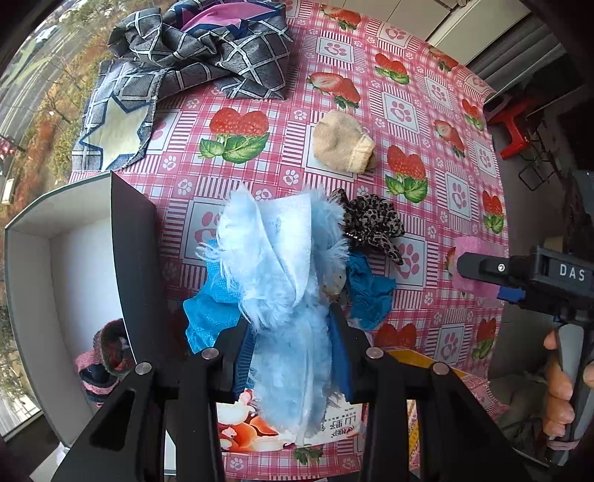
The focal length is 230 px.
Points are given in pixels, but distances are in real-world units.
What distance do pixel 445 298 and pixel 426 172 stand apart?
19.8 centimetres

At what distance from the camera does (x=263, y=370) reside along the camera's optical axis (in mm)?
109

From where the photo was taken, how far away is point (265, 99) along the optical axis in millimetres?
261

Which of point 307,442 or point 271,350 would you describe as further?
point 307,442

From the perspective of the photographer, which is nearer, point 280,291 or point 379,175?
point 280,291

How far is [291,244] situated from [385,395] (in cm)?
8.3

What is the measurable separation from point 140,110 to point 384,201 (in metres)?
0.336

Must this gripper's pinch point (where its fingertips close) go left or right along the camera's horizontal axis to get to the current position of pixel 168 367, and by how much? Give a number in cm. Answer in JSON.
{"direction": "left", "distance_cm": 4.6}

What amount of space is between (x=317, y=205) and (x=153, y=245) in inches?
7.22

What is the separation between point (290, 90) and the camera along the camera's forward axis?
26.9cm

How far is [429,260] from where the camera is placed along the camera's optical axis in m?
0.285

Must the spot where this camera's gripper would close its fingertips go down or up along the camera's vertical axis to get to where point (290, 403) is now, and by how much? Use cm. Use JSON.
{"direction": "down", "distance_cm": 4.5}

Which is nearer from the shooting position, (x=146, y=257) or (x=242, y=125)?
(x=146, y=257)

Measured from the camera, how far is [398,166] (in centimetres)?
28.6

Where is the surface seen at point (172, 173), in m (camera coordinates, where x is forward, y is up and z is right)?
(0.234, 0.095, -0.142)

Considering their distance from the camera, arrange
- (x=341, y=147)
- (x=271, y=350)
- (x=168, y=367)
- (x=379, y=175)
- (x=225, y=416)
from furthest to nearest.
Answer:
(x=379, y=175) → (x=341, y=147) → (x=225, y=416) → (x=271, y=350) → (x=168, y=367)

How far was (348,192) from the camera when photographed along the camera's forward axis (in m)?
0.270

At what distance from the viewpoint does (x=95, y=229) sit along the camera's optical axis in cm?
20.7

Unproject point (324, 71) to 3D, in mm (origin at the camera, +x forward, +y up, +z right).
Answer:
(281, 297, 54)

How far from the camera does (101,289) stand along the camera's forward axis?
205mm

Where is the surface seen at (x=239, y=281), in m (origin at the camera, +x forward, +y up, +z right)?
(0.115, -0.015, -0.027)

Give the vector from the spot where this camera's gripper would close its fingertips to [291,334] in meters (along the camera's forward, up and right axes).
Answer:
(-0.021, -0.006, 0.000)

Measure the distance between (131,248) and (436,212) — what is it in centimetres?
38.7

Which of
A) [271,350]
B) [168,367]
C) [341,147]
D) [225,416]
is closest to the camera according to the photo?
[168,367]

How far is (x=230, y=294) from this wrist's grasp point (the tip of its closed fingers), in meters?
0.037

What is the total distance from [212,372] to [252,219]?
3.02 inches

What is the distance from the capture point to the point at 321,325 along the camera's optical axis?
0.112m
